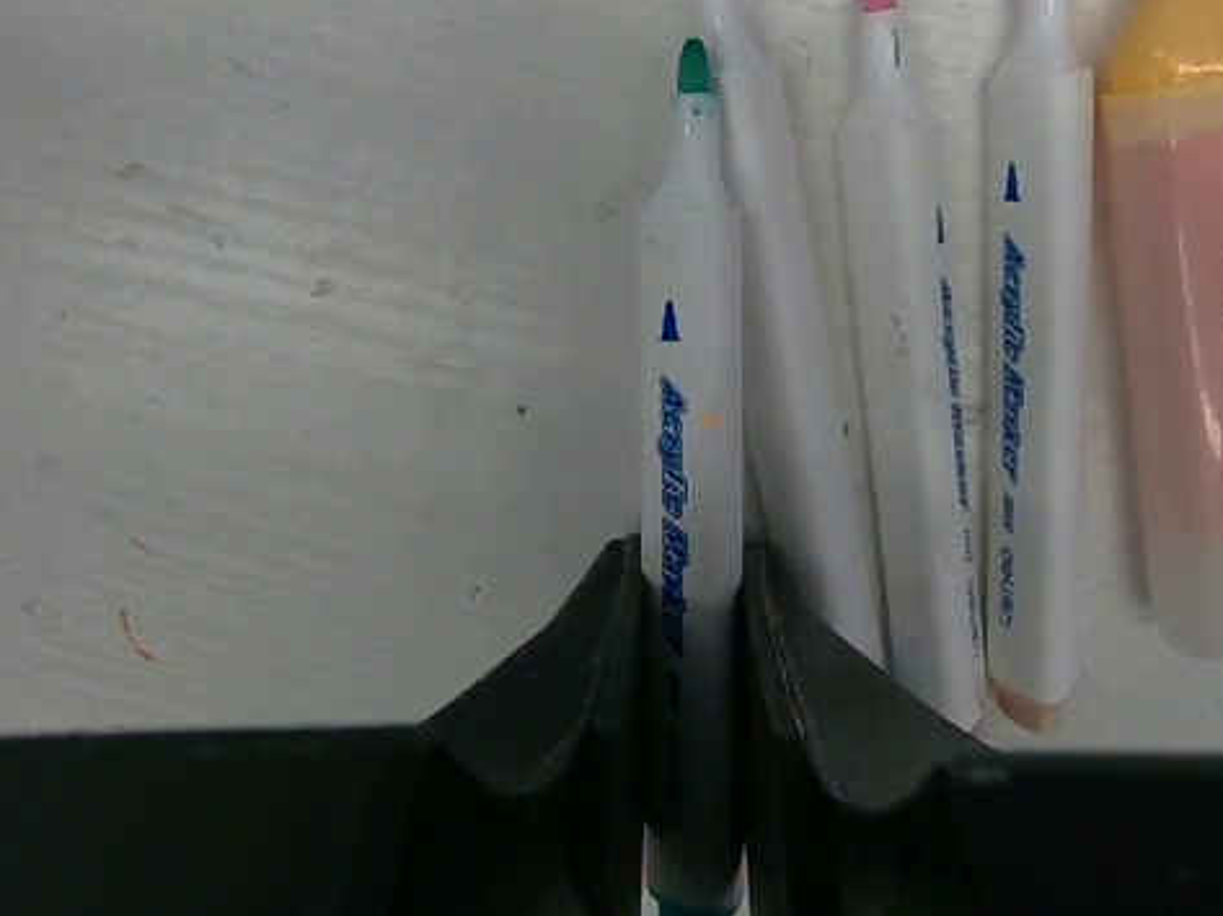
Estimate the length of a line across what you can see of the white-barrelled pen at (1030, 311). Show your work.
Actual size ~ 1.2 cm
Edges: (989, 311), (1084, 311)
Size in the image = 1084 - 989 = 95 px
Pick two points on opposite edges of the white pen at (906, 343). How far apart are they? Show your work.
Actual size ~ 1.2 cm
Edges: (860, 347), (953, 340)
Size in the image = sqrt((953 - 860)**2 + (347 - 340)**2) = 93 px
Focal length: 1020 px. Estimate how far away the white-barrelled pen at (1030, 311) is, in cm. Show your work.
Distance from the camera = focal length * actual size / size in the image = 1020 * 1.2 / 95 = 12.9 cm
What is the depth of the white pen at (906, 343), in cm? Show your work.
Distance from the camera = focal length * actual size / size in the image = 1020 * 1.2 / 93 = 13.2 cm
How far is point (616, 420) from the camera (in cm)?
14.5
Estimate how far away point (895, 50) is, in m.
0.12
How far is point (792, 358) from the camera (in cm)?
13.4
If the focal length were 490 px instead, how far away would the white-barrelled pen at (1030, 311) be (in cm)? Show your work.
Distance from the camera = focal length * actual size / size in the image = 490 * 1.2 / 95 = 6.2 cm
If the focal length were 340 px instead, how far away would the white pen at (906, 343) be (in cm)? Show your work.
Distance from the camera = focal length * actual size / size in the image = 340 * 1.2 / 93 = 4.4 cm
